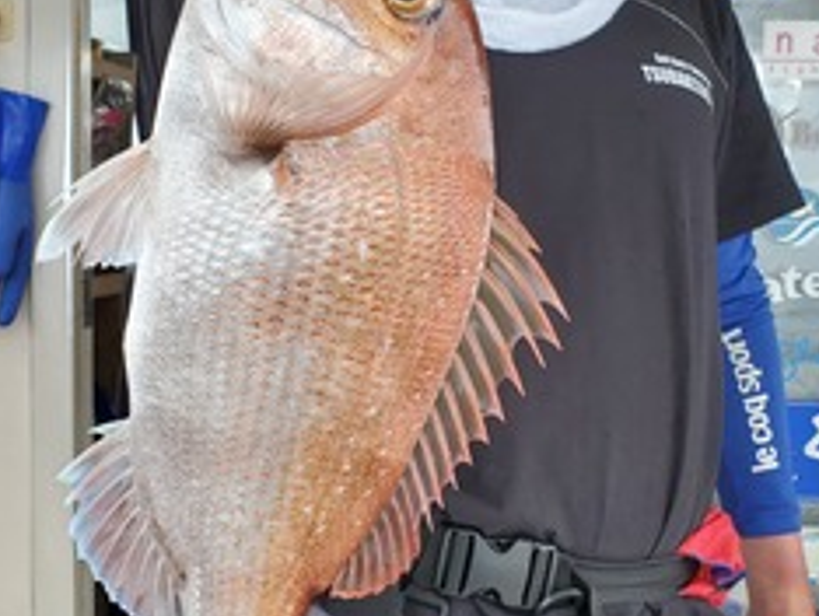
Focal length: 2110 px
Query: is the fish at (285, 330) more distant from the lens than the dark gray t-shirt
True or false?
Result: false
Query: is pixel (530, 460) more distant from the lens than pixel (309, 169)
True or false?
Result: true
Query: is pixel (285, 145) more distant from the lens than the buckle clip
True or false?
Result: false
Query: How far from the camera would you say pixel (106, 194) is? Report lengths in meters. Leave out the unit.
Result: 1.3
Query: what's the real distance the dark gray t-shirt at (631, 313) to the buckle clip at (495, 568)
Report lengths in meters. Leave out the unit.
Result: 0.2
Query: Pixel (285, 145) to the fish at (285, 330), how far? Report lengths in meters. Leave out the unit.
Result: 0.1
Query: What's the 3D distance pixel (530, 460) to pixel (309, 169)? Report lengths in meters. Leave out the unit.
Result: 0.3
